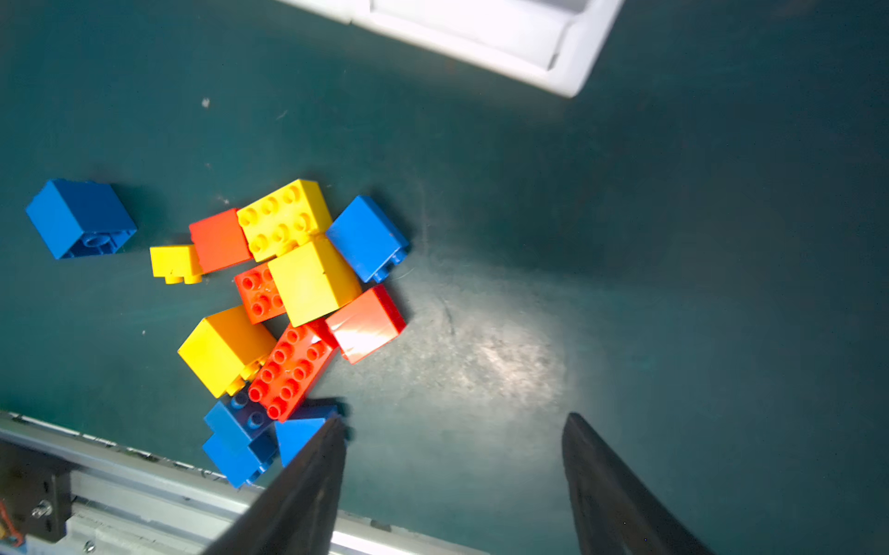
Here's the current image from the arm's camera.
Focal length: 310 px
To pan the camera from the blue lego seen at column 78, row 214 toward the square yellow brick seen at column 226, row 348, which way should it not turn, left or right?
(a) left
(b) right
a
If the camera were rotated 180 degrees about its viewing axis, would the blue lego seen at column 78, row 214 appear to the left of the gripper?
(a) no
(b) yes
a
